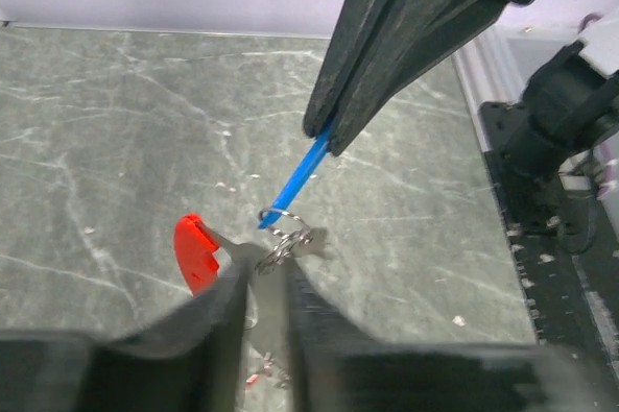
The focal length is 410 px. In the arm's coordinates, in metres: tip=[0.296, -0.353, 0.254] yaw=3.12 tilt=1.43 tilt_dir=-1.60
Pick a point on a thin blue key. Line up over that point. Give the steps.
Thin blue key: pixel (318, 150)
Where the gripper would land: (280, 387)
Error right in the image ≈ 0.009 m
Error up in the image ≈ 0.020 m
Image right, in the arm's axes = (cos(yaw), sin(yaw)) = (cos(3.12), sin(3.12)) = (-1.000, 0.022)
Image up, in the arm's axes = (-sin(yaw), cos(yaw)) = (-0.022, -1.000)
Move = error right · image right + error up · image up = 0.009 · (-1.000, 0.022) + 0.020 · (-0.022, -1.000) = (-0.009, -0.020) m
Target = tip + move = (0.296, -0.353) + (-0.009, -0.020) = (0.287, -0.373) m
Distance to move = √((-0.009)² + (-0.020)²) = 0.022 m
Lined up before moving (within 0.02 m)? 0.022 ≥ 0.02, so no
